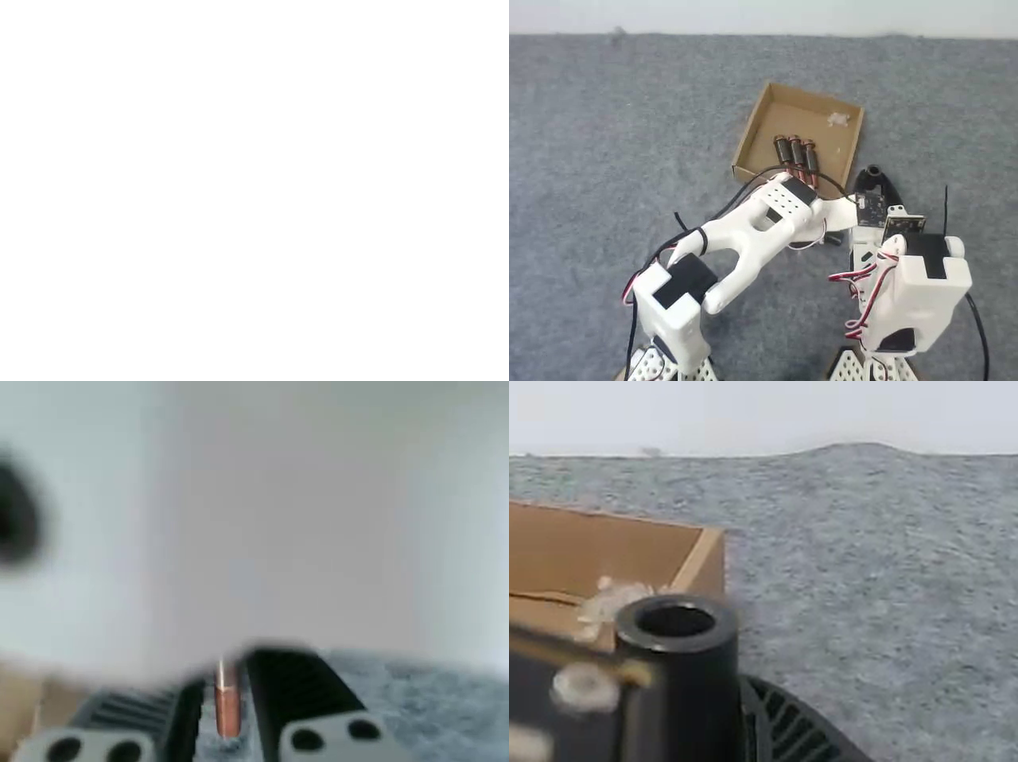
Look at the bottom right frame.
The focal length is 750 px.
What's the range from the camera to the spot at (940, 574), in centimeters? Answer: 31.3
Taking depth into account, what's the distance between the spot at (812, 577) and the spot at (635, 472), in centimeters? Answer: 14.4
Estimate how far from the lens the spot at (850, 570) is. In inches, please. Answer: 12.3
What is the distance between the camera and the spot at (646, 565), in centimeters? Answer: 26.5
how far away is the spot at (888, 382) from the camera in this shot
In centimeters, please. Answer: 41.9
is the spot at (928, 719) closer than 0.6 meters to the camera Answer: yep
